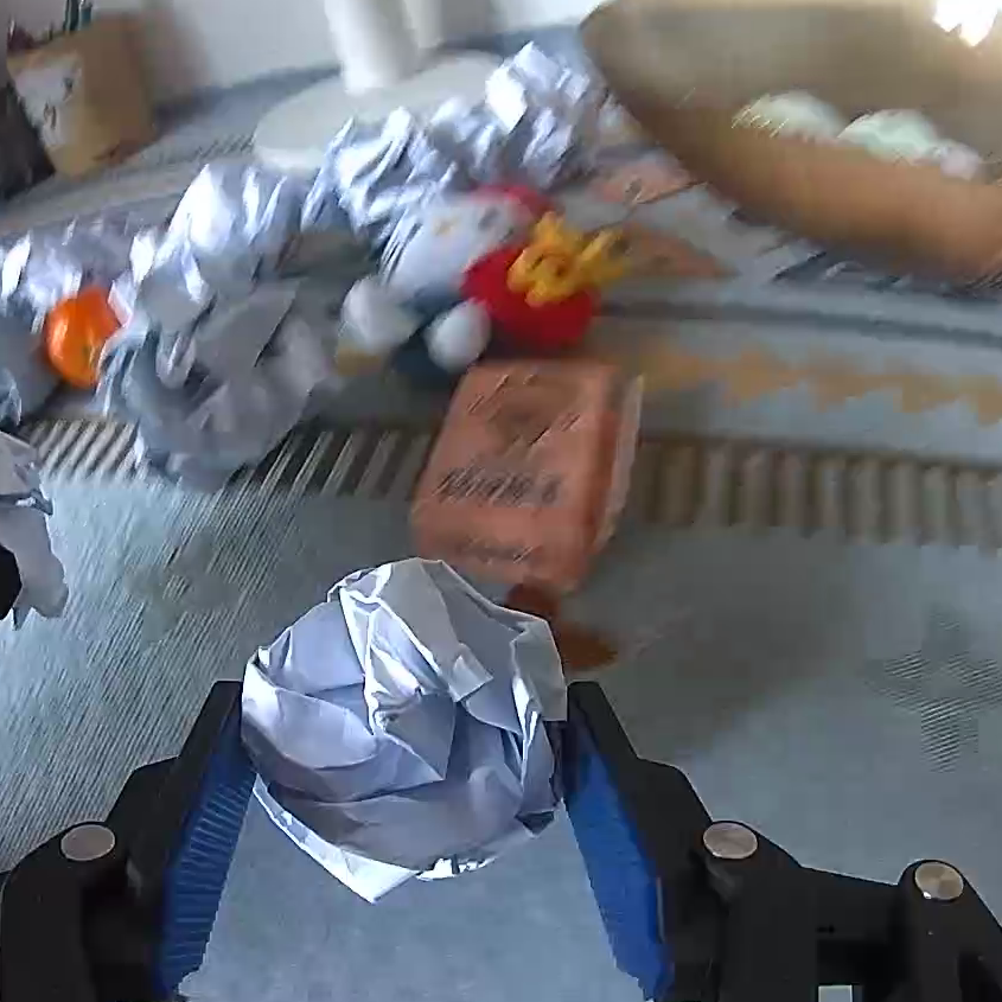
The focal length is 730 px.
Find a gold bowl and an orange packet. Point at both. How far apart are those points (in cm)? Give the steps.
Gold bowl: at (805, 191), depth ≈ 16.7 cm
Orange packet: at (525, 468), depth ≈ 17.0 cm
Offset across the image ≈ 11.5 cm
Depth offset = 17.0 - 16.7 = 0.3 cm
Straight-line distance = sqrt(offset across the image^2 + depth offset^2) = sqrt(11.5^2 + 0.3^2) = 11.5 cm
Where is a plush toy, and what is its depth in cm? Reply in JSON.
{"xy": [485, 267], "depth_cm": 20.4}
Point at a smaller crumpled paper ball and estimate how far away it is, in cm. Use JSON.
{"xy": [403, 726], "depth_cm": 9.0}
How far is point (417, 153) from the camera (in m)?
0.252
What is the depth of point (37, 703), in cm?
18.9
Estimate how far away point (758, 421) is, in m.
0.186
